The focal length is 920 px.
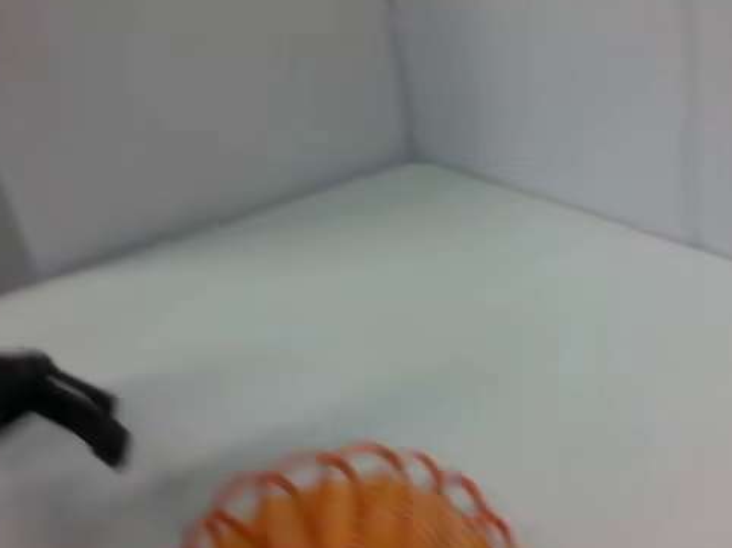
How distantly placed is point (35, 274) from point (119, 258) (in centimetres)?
7.5

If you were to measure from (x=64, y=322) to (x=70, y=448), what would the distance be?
0.214m

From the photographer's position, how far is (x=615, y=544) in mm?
379

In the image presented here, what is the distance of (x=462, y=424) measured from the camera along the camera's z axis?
486mm

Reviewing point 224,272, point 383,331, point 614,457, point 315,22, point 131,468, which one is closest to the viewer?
point 614,457

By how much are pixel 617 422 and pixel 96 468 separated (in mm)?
286

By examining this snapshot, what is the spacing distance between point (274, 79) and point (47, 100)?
204 millimetres

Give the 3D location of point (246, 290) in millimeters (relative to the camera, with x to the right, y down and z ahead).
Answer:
(-94, 13, 724)

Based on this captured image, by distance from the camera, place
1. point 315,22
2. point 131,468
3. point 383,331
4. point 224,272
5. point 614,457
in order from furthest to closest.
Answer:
1. point 315,22
2. point 224,272
3. point 383,331
4. point 131,468
5. point 614,457

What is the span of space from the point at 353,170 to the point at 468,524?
612 millimetres

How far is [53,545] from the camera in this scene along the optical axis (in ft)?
1.503

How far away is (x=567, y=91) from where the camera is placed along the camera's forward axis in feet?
2.292

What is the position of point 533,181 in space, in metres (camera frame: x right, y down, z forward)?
(0.143, -0.079, 0.784)

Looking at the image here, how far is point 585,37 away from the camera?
0.658 m

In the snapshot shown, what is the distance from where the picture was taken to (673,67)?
590 mm

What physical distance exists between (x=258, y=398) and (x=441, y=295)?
0.517ft

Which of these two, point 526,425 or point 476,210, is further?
point 476,210

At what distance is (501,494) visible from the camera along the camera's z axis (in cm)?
42.4

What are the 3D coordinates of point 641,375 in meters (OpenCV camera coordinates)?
(0.149, 0.055, 0.495)

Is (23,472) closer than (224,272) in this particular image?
Yes

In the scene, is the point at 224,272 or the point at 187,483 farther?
the point at 224,272

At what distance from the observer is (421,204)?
83.3cm

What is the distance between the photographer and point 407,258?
71.9cm
